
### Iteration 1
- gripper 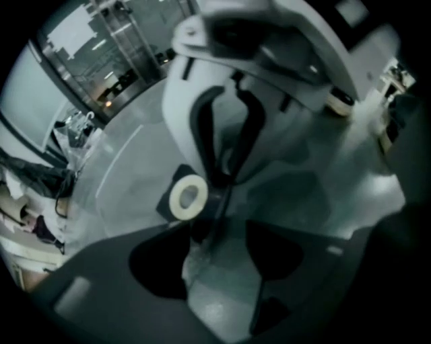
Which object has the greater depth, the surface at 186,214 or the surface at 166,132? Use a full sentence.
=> Between the surface at 186,214 and the surface at 166,132, the object deeper in the scene is the surface at 166,132.

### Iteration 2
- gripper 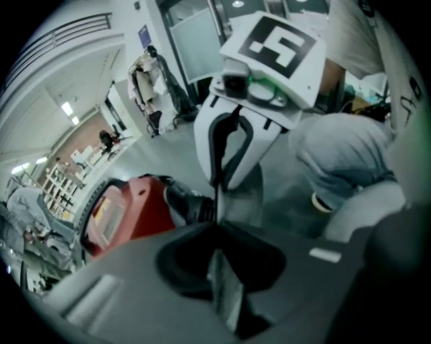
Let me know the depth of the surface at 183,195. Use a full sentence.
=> Measured from the camera, the surface at 183,195 is 15.8 cm away.
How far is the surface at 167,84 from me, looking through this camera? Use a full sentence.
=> By my estimate, the surface at 167,84 is 117.8 cm from the camera.
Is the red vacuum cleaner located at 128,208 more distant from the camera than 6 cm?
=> Yes.

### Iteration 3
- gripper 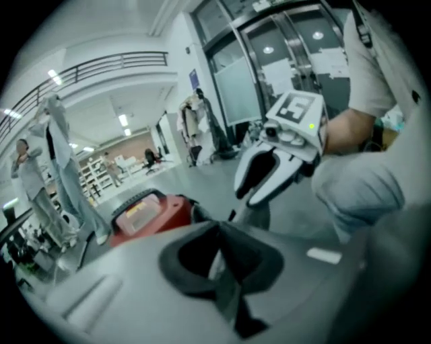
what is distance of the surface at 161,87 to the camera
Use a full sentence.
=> Seen from the camera, the surface at 161,87 lies at a depth of 224.5 cm.
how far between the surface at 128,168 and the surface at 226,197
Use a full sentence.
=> distance from the surface at 128,168 to the surface at 226,197 is roughly 515.1 cm
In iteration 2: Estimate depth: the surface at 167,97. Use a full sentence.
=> In camera coordinates, the surface at 167,97 has a depth of 144.2 cm.
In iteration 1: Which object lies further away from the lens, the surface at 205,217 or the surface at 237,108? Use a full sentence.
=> Between the surface at 205,217 and the surface at 237,108, the one lying at greater depth is the surface at 237,108.
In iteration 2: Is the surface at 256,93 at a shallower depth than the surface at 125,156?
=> Yes.
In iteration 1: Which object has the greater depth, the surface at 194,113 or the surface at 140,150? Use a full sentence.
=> Of the surface at 194,113 and the surface at 140,150, the one sitting further away is the surface at 140,150.
